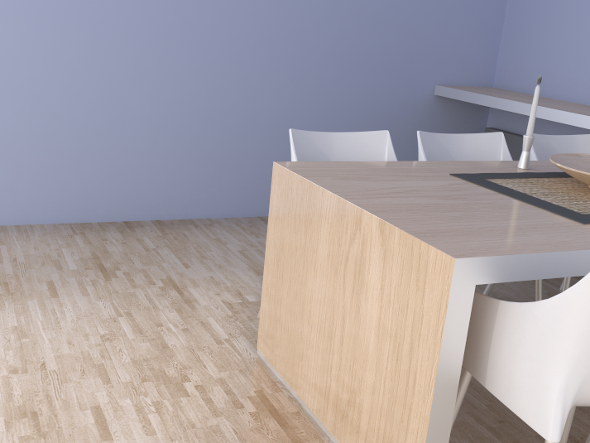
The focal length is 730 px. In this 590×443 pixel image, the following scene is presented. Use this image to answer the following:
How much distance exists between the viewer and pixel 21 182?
12.5ft

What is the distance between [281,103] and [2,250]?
5.89 feet

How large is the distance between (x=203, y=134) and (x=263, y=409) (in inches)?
86.1

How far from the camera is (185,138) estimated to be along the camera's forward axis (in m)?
4.13

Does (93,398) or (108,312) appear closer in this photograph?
(93,398)

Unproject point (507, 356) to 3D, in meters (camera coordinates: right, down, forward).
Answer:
(0.49, 0.31, 1.73)

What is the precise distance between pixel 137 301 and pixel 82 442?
1.04 meters

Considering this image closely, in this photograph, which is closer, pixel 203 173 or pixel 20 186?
pixel 20 186

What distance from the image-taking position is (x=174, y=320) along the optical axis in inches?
114

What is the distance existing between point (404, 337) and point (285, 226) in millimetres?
720

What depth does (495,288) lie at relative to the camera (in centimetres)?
364

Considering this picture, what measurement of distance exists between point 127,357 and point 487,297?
1334mm

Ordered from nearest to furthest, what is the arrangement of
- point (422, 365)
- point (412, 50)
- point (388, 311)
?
point (422, 365)
point (388, 311)
point (412, 50)

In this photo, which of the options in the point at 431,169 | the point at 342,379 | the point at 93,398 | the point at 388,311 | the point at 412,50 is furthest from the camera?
the point at 412,50

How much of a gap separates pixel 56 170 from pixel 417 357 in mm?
2678

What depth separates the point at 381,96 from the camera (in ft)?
15.1

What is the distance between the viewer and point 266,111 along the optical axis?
4.30 meters

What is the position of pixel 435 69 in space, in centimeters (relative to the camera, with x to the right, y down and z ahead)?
(89, -96, 472)

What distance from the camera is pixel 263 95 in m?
4.26

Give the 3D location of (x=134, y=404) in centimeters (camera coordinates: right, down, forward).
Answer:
(-50, 57, 227)

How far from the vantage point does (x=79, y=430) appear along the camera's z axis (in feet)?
6.88

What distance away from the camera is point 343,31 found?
436cm
